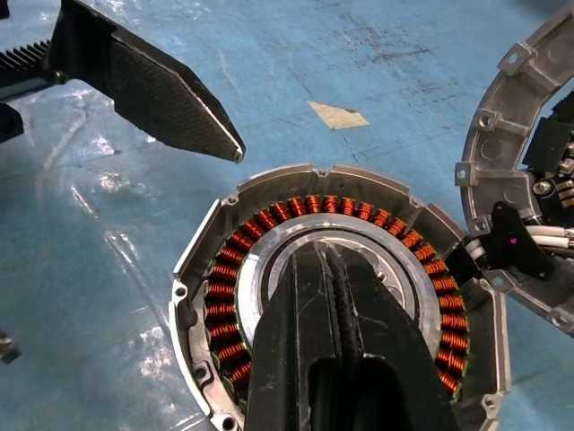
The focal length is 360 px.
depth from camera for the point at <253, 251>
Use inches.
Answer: 4 inches
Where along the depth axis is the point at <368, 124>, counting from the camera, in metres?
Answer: 0.20 metres
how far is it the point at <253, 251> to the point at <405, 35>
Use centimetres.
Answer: 24 centimetres
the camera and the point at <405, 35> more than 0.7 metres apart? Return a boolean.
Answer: False
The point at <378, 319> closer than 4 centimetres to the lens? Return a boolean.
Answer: False
